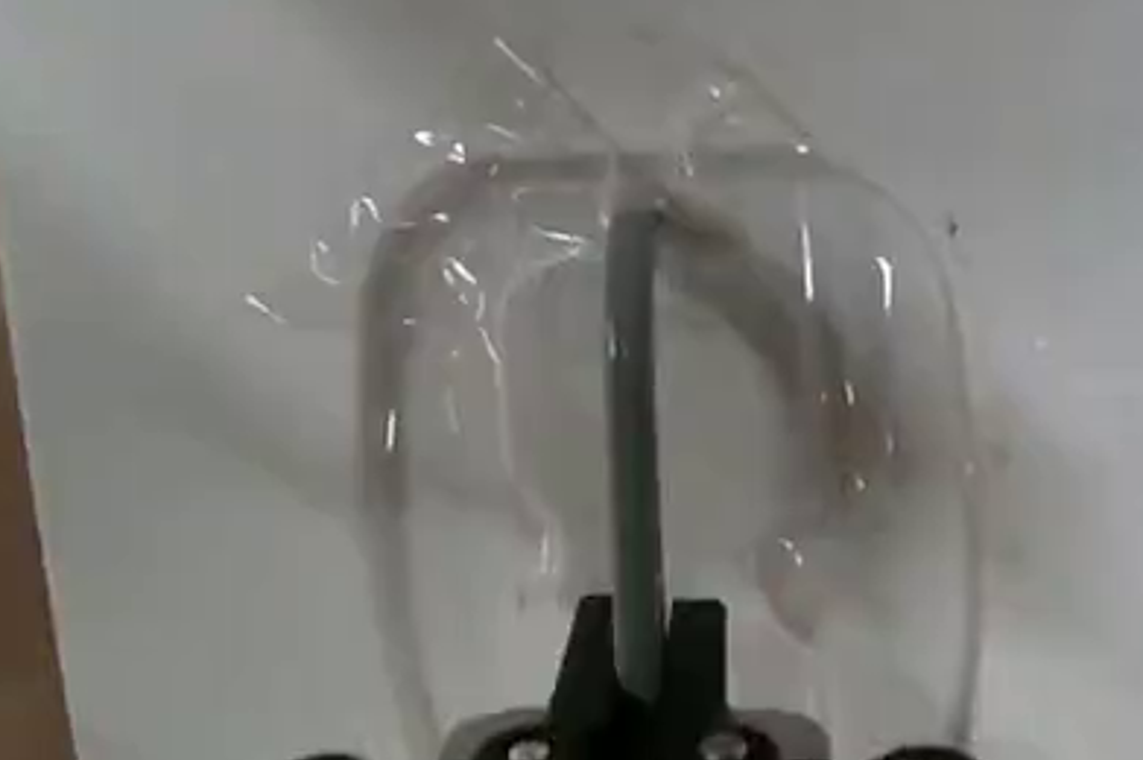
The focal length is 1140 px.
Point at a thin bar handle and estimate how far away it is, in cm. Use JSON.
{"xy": [629, 390], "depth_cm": 17.0}
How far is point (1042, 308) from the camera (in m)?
0.169
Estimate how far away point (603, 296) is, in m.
0.175
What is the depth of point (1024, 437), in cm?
17.2
